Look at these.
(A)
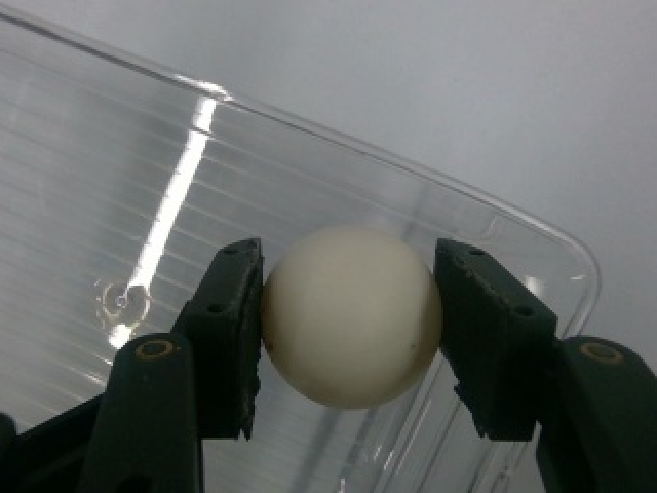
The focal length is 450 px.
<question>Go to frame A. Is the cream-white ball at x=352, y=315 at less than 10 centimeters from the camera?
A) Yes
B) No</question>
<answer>A) Yes</answer>
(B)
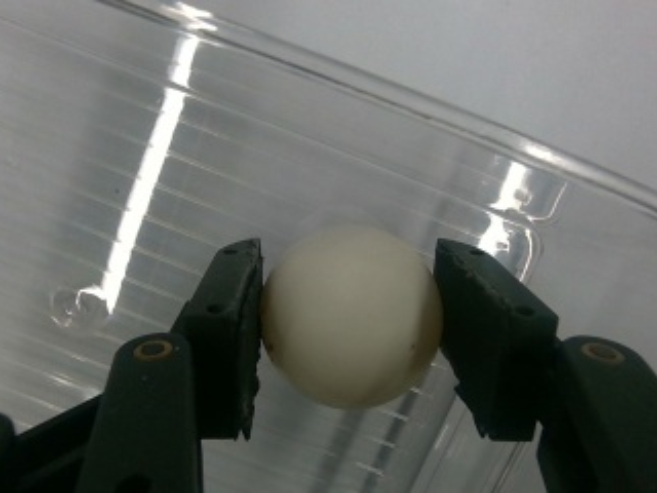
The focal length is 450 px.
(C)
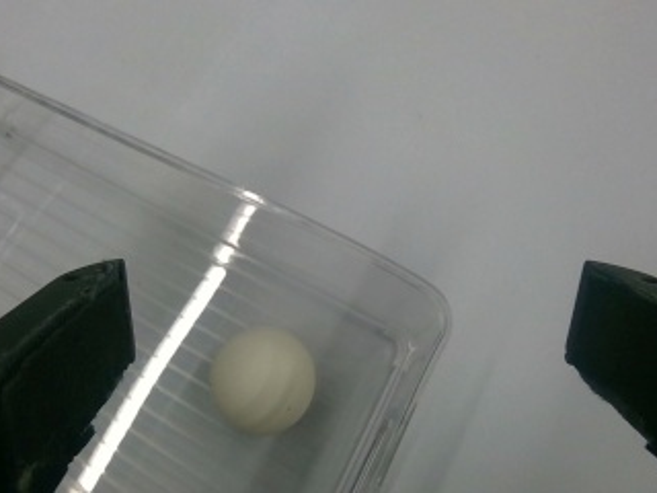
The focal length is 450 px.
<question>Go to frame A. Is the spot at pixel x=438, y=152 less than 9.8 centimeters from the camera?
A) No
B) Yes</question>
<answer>A) No</answer>
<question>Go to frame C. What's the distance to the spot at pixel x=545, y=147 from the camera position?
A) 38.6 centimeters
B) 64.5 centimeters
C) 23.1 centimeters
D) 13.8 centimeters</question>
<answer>C) 23.1 centimeters</answer>
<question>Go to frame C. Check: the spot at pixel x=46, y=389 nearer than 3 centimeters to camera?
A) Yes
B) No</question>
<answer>B) No</answer>
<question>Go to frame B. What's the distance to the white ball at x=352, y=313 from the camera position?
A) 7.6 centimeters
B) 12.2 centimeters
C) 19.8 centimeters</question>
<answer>A) 7.6 centimeters</answer>
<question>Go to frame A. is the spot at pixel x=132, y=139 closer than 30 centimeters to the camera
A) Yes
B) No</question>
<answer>A) Yes</answer>
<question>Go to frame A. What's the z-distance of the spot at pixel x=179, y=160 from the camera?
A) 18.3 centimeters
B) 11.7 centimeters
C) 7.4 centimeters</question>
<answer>A) 18.3 centimeters</answer>
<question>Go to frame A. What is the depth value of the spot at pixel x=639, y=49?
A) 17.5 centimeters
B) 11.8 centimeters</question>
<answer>A) 17.5 centimeters</answer>
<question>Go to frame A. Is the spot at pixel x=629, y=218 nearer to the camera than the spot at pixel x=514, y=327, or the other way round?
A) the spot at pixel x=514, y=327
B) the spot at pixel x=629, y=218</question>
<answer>A) the spot at pixel x=514, y=327</answer>
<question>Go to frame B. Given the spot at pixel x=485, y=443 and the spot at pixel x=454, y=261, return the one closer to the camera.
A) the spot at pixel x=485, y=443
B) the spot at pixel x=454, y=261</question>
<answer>B) the spot at pixel x=454, y=261</answer>
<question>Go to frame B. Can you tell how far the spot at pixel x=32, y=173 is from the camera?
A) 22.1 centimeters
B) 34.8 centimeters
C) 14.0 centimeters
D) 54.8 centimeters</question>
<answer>C) 14.0 centimeters</answer>
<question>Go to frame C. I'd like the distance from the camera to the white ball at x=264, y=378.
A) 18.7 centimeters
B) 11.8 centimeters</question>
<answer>A) 18.7 centimeters</answer>
